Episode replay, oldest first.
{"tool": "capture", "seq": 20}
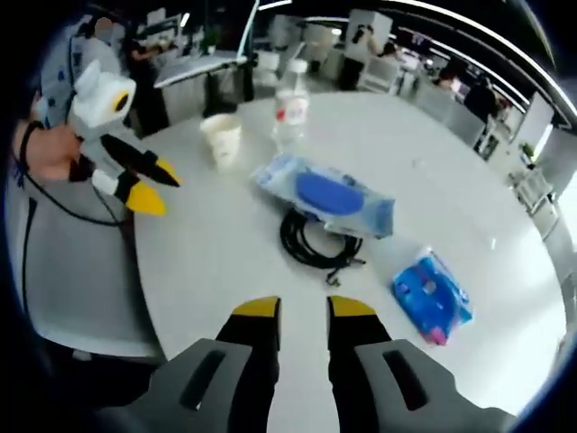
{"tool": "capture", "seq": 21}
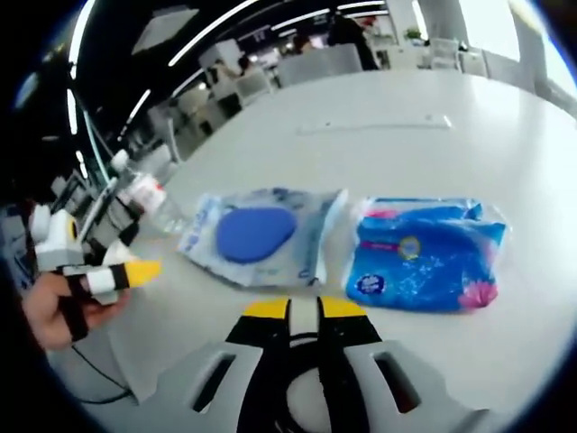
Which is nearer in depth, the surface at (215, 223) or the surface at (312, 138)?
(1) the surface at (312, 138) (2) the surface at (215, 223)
2
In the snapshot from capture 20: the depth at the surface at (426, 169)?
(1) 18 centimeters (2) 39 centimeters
2
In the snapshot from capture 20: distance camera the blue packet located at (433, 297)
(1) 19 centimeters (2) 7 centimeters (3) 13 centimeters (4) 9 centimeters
1
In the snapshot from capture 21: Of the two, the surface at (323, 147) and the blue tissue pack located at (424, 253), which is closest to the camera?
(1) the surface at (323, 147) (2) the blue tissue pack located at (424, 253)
2
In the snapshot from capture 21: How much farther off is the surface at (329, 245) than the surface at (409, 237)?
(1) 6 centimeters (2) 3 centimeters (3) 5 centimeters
3
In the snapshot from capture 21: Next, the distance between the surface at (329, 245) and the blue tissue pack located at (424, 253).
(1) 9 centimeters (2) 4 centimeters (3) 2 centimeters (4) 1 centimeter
1
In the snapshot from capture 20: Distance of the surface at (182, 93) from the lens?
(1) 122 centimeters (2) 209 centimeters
1
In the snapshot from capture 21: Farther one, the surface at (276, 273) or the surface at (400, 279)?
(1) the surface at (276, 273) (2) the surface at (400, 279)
1
